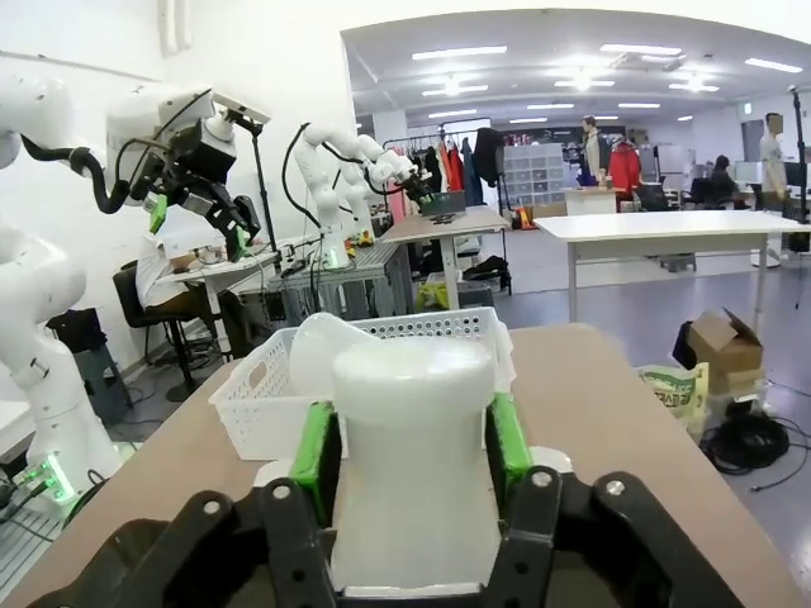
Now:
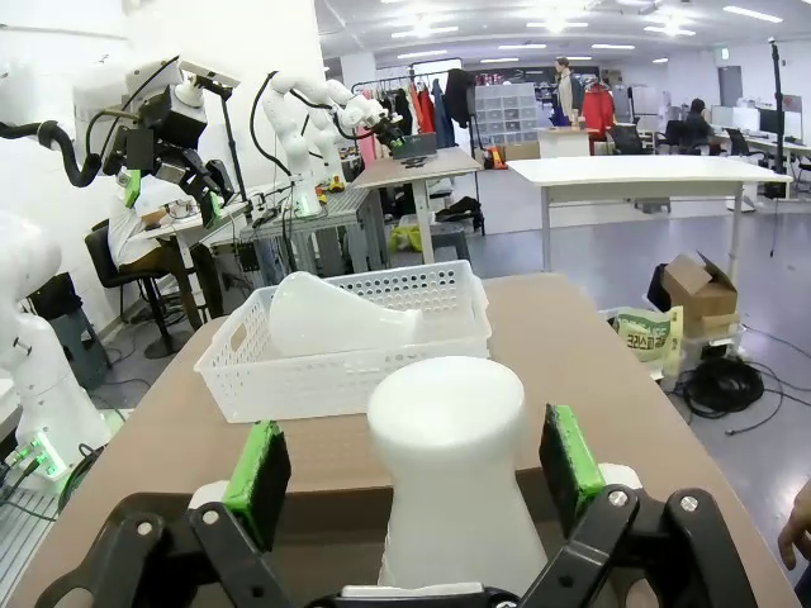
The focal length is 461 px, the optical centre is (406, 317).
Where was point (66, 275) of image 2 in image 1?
[92, 311]
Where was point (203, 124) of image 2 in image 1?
[232, 158]
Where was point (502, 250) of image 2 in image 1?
[528, 309]
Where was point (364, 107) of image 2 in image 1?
[394, 162]
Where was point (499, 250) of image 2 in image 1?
[526, 309]
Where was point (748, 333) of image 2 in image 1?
[773, 389]
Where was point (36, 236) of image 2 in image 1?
[61, 260]
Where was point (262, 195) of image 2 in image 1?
[292, 247]
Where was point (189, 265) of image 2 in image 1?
[216, 311]
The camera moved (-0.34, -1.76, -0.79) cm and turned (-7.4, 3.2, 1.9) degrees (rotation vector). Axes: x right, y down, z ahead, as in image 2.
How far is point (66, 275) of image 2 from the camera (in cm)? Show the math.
In image 1: (92, 311)
Lens distortion: too large to triangulate
Depth by eye ≈ 226.4 cm
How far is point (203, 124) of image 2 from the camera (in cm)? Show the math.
In image 1: (232, 158)
Lens distortion: too large to triangulate
Depth by eye ≈ 44.1 cm
